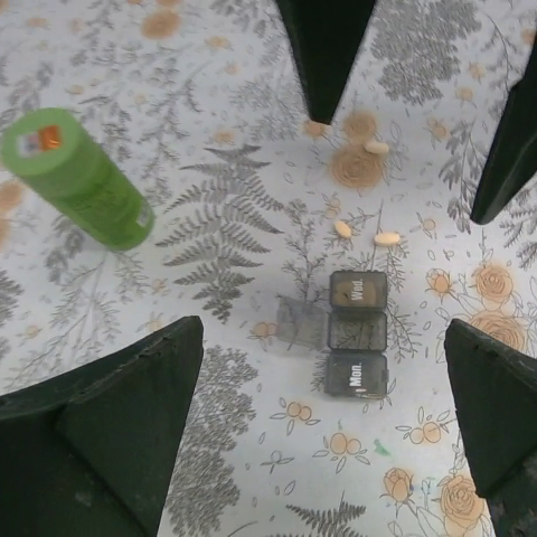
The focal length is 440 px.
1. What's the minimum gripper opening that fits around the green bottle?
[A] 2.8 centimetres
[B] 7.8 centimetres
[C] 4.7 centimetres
C
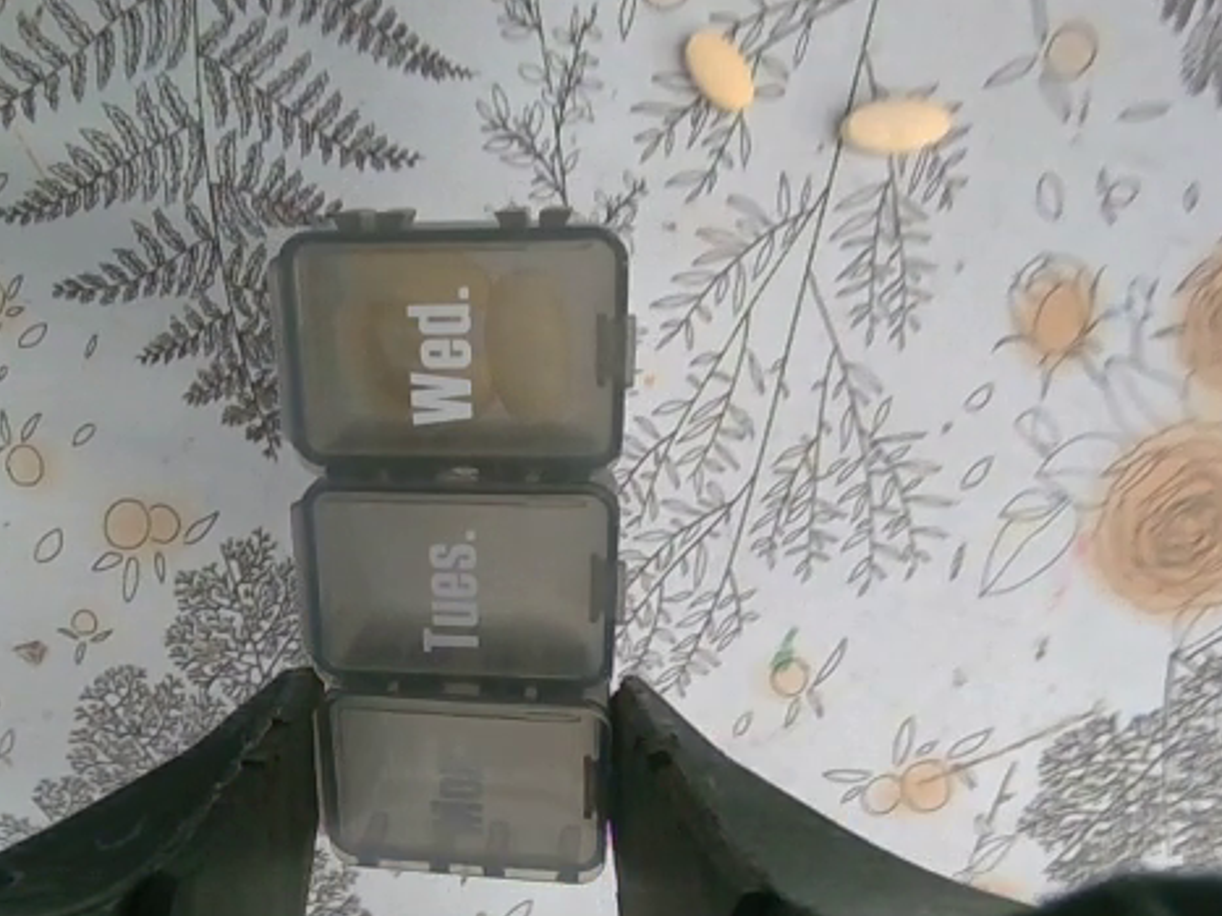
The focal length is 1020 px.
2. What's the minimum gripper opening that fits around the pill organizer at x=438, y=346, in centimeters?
2.6 centimetres
